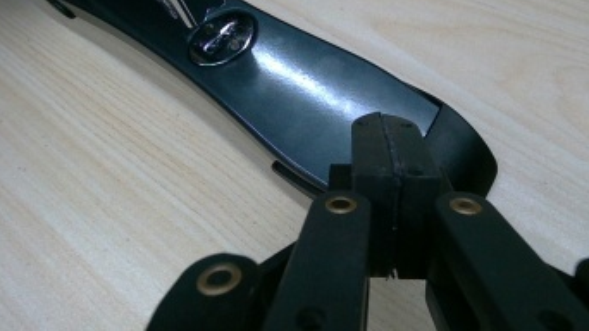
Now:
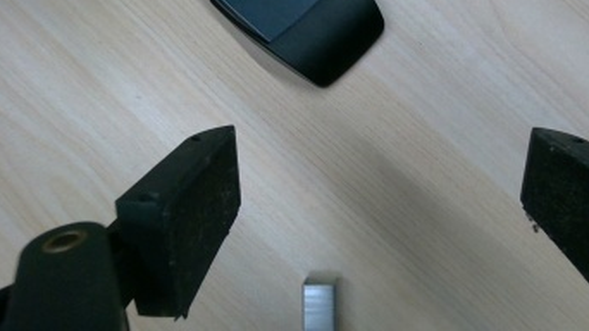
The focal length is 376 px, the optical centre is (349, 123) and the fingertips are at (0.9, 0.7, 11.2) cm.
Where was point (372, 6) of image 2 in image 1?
[481, 142]
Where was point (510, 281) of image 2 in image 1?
out of view
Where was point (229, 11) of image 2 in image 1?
[300, 174]
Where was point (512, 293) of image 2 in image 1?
out of view
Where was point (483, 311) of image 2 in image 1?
out of view
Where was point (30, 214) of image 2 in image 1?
out of view
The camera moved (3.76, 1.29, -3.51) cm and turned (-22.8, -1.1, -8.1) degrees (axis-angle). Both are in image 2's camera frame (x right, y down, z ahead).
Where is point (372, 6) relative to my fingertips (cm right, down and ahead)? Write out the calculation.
Match in image 1: (481, 142)
Lens distortion: small
Without the rotation = (481, 142) rotated by (22.8, 1.1, 8.1) degrees = (503, 8)
Parallax in x = 503 - 372 = 131 px
Pixels from centre = 503 - 349 = 154 px
Depth = (focal length * move right - pixels from centre * move ahead) / parallax = (376 * 3.76 - 154 * (-3.51)) / 131 = (1413.76 - (-540.54)) / 131 = 1954.3 / 131 = 14.9 cm
Right of the camera = (x - centre x) * depth / focal length = (372 - 349) * 14.9 / 376 = 0.9 cm
Down from the camera = (y - centre y) * depth / focal length = (6 - 123) * 14.9 / 376 = -4.6 cm
From the fingertips = (right, down, depth) - fingertips = (0.9, -4.6, 14.9) - (0.9, 0.7, 11.2) = (0.0, -5.3, 3.7) cm
Between the fingers? no
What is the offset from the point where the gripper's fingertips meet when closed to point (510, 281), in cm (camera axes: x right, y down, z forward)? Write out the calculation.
Match in image 1: out of view, so can't triangulate
Depth: about 14.7 cm
Right of the camera = (x - centre x) * depth / focal length = (510 - 349) * 14.7 / 376 = 6.3 cm
Down from the camera = (y - centre y) * depth / focal length = (281 - 123) * 14.7 / 376 = 6.2 cm
From the fingertips = (right, down, depth) - fingertips = (6.3, 6.2, 14.7) - (0.9, 0.7, 11.2) = (5.4, 5.5, 3.5) cm
Between the fingers? no
